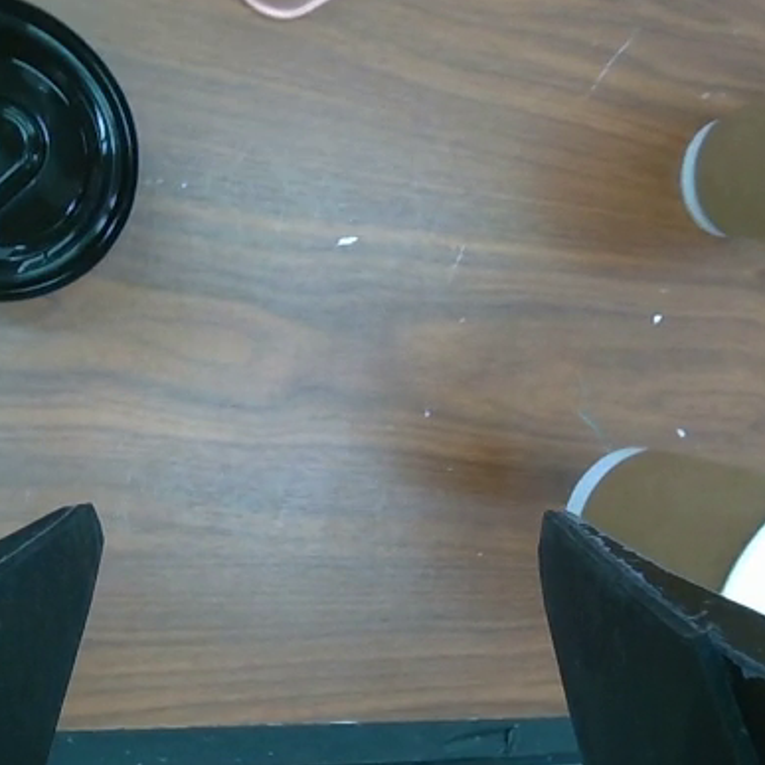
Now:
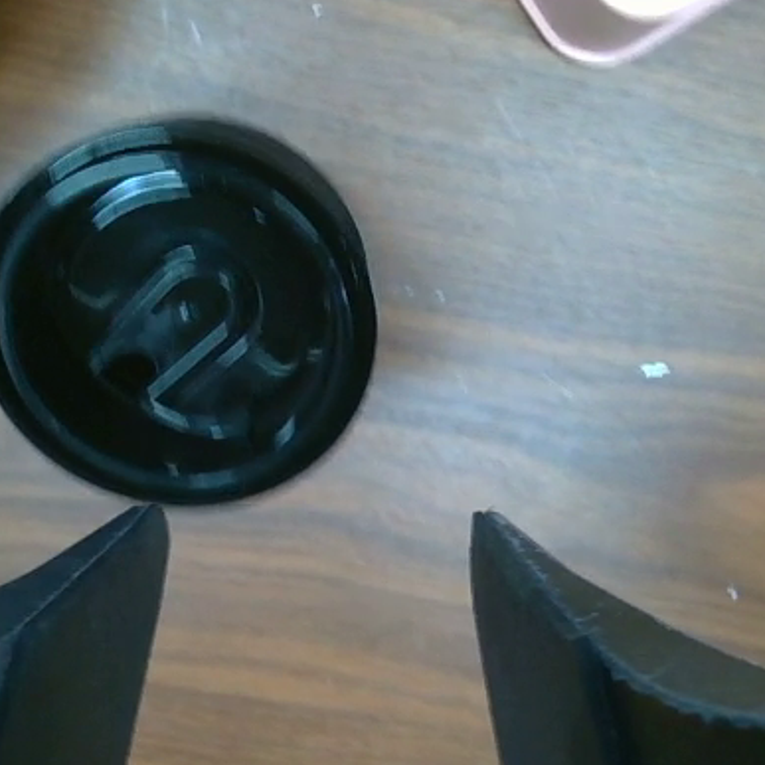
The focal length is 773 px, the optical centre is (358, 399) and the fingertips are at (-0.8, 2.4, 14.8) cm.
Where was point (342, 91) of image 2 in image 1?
[95, 26]
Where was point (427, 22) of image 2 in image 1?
out of view
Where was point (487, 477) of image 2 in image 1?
[231, 330]
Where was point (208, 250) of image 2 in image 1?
[5, 105]
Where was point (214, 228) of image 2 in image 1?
[10, 87]
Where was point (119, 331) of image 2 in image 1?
out of view
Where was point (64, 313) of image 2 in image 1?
out of view
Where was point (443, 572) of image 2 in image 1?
[201, 412]
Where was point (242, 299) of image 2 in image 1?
[33, 146]
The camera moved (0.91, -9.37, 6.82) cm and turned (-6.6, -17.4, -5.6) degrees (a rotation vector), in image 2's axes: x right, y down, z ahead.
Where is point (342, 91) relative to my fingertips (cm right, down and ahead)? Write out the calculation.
Same point in image 1: (95, 26)
Lens distortion: small
Without the rotation = (95, 26) rotated by (6.6, 17.4, 5.6) degrees = (372, -82)
Parallax in y = -82 - 91 = -173 px
Pixels from centre = -82 - 399 = -481 px
Depth = (focal length * move down - pixels from centre * move ahead) / parallax = (773 * (-9.37) - (-481) * 6.82) / (-173) = (-7243.01 - (-3280.42)) / (-173) = -3962.59 / (-173) = 22.9 cm
Right of the camera = (x - centre x) * depth / focal length = (342 - 358) * 22.9 / 773 = -0.5 cm
Down from the camera = (y - centre y) * depth / focal length = (91 - 399) * 22.9 / 773 = -9.1 cm
Offset = (right, down, depth) - fingertips = (-0.5, -9.1, 22.9) - (-0.8, 2.4, 14.8) = (0.3, -11.5, 8.1) cm
Would the fingertips close on that exact spot? no
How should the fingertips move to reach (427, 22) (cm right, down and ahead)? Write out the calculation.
Same point in image 1: out of view, so can't triangulate
Estimated depth ~ 22.0 cm
Right of the camera = (x - centre x) * depth / focal length = (427 - 358) * 22.0 / 773 = 2.0 cm
Down from the camera = (y - centre y) * depth / focal length = (22 - 399) * 22.0 / 773 = -10.7 cm
Offset = (right, down, depth) - fingertips = (2.0, -10.7, 22.0) - (-0.8, 2.4, 14.8) = (2.8, -13.1, 7.2) cm
Would the fingertips close on that exact spot? no
